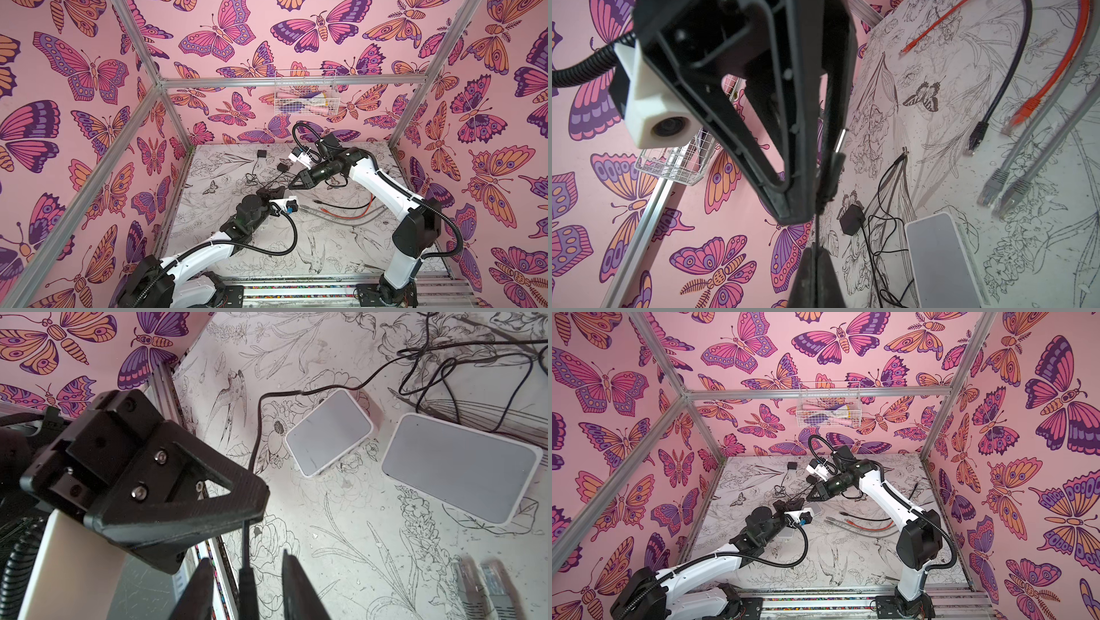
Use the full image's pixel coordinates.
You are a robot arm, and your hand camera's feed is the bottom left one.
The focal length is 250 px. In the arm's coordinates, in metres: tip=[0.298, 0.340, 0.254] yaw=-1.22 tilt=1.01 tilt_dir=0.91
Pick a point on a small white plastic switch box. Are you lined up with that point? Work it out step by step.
Small white plastic switch box: at (328, 432)
Going straight down, the gripper lands at: (244, 571)
Error right in the picture: about -0.041 m (measured in the arm's xy plane; from this camera angle, the point appears right of the landing spot)
Error up in the picture: about 0.115 m
Picture right, in the arm's axes = (cos(yaw), sin(yaw)) = (cos(-1.22), sin(-1.22)) = (0.344, -0.939)
Picture up, in the arm's axes = (-sin(yaw), cos(yaw)) = (0.939, 0.344)
Move = error right * picture right + error up * picture up = -0.041 * (0.344, -0.939) + 0.115 * (0.939, 0.344) = (0.094, 0.078) m
Goal = tip + move = (0.298, 0.340) + (0.094, 0.078) = (0.392, 0.418) m
Distance to move = sqrt(0.094^2 + 0.078^2) = 0.122 m
Lined up (within 0.02 m)? 0.122 >= 0.02, so no
